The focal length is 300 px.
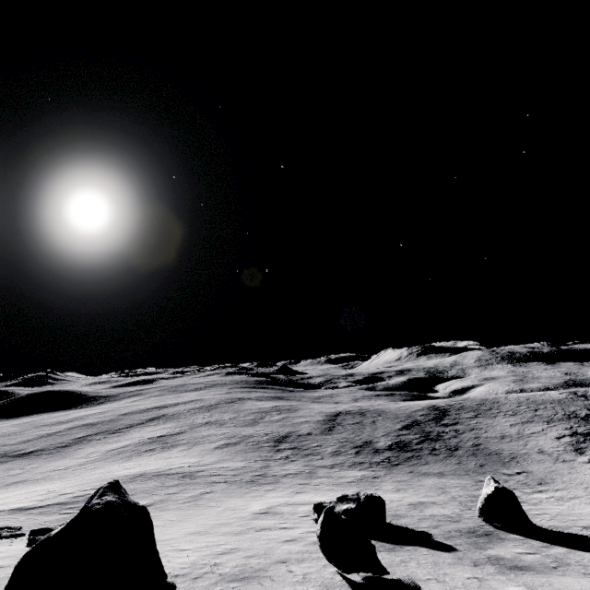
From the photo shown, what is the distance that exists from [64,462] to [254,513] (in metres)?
43.1

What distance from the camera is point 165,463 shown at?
106 feet

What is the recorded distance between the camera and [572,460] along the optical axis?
1186 inches

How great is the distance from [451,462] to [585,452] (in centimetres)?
1466

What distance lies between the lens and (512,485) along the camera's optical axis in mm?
25875

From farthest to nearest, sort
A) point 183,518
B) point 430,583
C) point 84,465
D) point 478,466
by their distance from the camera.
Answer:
point 84,465 → point 478,466 → point 183,518 → point 430,583

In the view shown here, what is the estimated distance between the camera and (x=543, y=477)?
1065 inches

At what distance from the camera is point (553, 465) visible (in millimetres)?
29469

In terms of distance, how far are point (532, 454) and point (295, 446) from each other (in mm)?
26855

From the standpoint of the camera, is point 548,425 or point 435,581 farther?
point 548,425

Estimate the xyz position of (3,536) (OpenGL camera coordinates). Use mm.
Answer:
(-12912, -10709, -13055)

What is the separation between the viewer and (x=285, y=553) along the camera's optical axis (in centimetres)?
1067

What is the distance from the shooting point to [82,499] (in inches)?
808

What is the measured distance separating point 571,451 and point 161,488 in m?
41.7

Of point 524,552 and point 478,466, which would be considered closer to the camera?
point 524,552

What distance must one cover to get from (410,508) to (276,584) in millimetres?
13904

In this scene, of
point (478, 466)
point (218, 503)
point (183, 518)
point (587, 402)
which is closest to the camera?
point (183, 518)

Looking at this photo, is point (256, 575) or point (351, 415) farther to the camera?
point (351, 415)

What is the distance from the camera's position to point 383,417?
52031mm

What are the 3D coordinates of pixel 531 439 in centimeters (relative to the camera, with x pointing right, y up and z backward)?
(2966, -1810, -3700)

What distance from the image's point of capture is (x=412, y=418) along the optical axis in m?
50.2

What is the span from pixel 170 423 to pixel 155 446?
18.8 metres

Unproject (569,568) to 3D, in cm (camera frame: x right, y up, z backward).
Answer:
(962, -958, -1034)
